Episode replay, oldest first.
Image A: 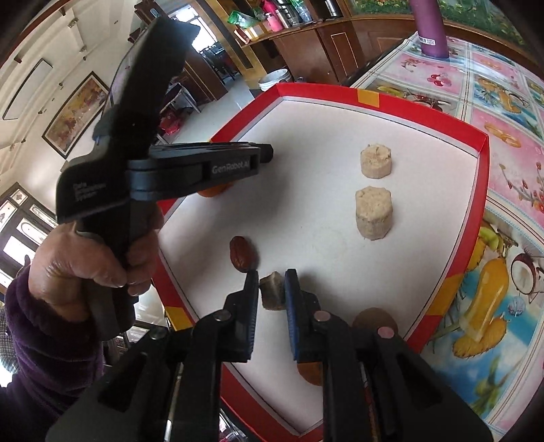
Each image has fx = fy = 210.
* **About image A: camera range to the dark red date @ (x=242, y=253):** 14.4 cm.
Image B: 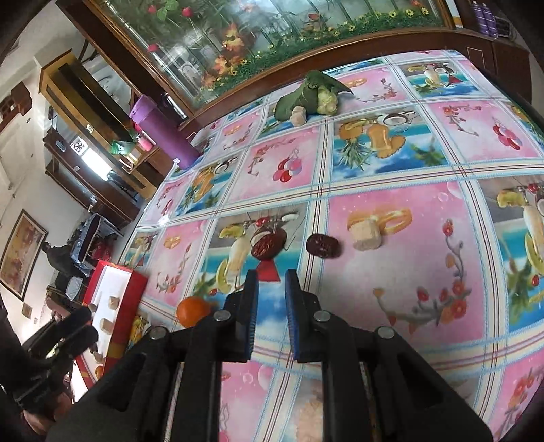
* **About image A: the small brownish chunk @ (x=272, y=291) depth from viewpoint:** 11.6 cm.
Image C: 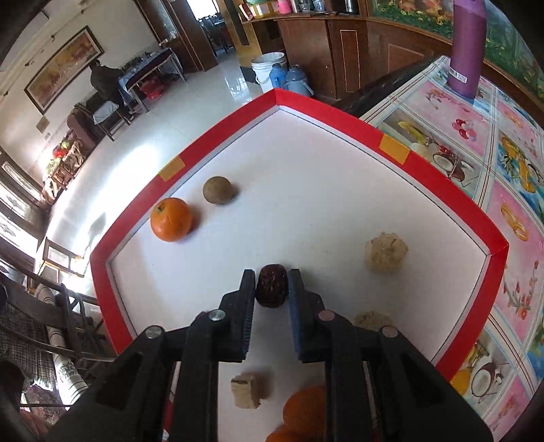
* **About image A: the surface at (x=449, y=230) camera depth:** 10.0 cm.
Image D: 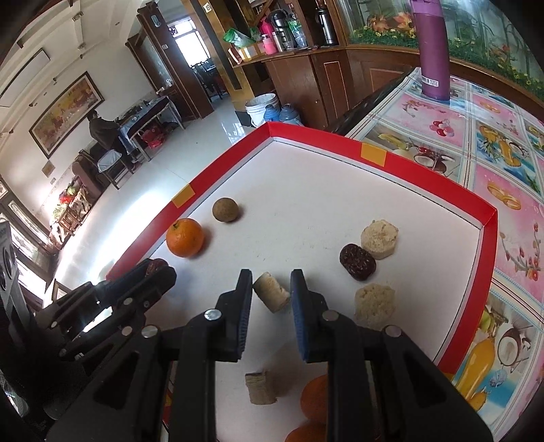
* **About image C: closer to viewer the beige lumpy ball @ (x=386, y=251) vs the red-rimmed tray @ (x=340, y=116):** The beige lumpy ball.
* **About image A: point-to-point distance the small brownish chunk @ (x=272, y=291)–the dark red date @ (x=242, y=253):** 4.0 cm.
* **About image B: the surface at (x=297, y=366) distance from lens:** 11.7 cm.
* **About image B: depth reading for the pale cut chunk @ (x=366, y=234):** 12.8 cm.
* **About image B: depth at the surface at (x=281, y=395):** 10.8 cm.
